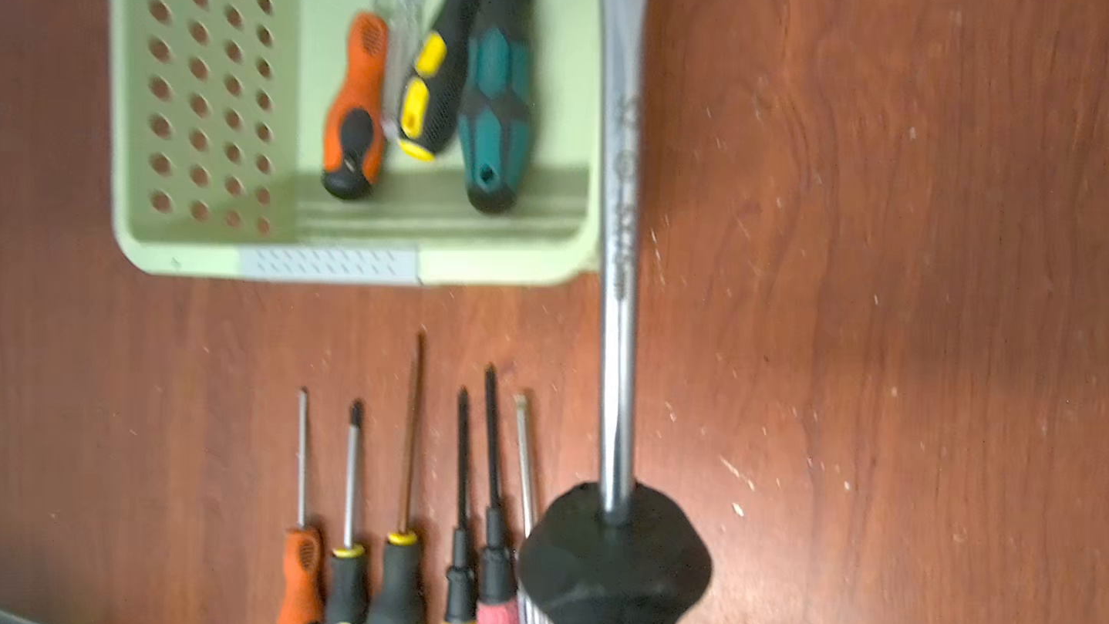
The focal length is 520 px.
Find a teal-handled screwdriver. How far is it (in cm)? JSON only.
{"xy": [493, 126], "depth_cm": 22.2}
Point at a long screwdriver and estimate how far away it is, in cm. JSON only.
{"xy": [396, 612], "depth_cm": 25.9}
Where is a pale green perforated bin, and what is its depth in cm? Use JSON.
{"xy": [231, 4], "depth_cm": 25.1}
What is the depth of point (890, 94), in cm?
21.1
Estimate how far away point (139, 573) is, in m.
0.325
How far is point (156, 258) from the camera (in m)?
0.202
